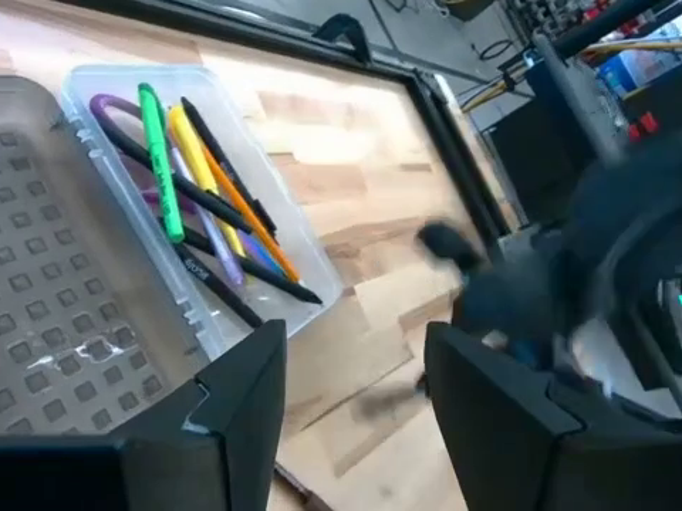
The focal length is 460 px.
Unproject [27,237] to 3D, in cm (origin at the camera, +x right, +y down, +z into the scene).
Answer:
(-17.6, -1.0, 24.7)

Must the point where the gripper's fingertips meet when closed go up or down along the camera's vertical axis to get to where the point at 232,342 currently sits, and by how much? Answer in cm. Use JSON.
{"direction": "down", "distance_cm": 4.0}

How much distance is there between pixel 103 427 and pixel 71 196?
0.140 m

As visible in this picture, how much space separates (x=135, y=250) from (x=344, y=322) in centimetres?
19.1

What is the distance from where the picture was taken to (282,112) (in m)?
0.471

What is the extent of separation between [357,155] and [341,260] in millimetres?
158

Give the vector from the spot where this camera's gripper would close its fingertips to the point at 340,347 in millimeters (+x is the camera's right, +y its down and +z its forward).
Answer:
(-5, 58, 284)

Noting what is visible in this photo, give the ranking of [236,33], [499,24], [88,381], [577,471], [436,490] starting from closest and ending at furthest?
[577,471], [88,381], [436,490], [236,33], [499,24]

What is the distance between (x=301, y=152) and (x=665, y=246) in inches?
12.67

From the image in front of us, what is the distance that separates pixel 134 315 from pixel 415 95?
0.589 m

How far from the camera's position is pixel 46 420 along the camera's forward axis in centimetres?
22.0

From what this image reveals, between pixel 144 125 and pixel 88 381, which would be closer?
pixel 88 381

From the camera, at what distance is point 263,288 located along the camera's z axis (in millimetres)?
351

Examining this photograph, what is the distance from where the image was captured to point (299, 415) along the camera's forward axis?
33.4cm

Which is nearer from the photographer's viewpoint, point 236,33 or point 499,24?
point 236,33

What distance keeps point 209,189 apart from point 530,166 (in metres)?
2.715

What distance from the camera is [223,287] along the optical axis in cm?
31.5

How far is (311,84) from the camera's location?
21.08 inches

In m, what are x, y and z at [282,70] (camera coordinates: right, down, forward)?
(-0.065, -0.203, 0.502)

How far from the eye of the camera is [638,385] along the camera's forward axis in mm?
950

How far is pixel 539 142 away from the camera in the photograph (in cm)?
265.7

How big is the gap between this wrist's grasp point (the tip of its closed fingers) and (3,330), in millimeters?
209

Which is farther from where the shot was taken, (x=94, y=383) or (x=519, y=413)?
(x=94, y=383)

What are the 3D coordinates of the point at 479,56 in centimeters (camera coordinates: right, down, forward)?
(123.8, -179.3, 420.6)

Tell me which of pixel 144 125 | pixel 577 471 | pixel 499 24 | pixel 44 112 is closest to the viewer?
pixel 577 471

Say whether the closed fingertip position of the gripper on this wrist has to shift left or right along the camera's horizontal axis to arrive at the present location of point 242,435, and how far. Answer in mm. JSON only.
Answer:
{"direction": "left", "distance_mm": 18}

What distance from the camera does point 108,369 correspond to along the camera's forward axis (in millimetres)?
251
